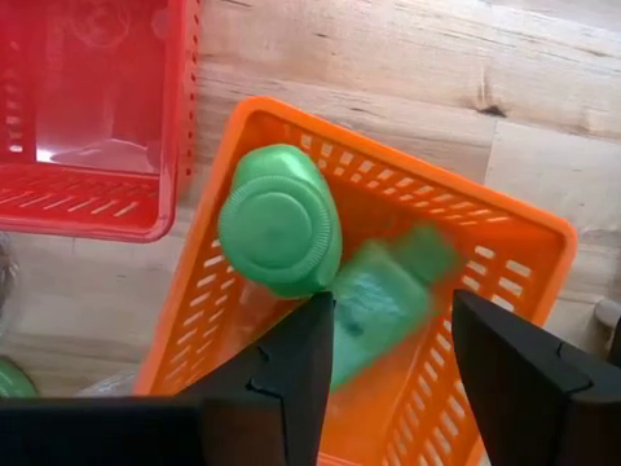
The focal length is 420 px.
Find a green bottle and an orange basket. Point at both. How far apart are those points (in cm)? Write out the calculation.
Green bottle: at (381, 289), depth ≈ 16.5 cm
Orange basket: at (397, 416), depth ≈ 19.4 cm
Gap in the image plane ≈ 6.3 cm
Depth gap = 19.4 - 16.5 = 2.9 cm
Total distance = √(gap in the image plane² + depth gap²) = √(6.3² + 2.9²) = 6.9 cm
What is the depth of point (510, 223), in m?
0.143
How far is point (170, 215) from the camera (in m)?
0.121
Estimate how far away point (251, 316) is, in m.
0.183
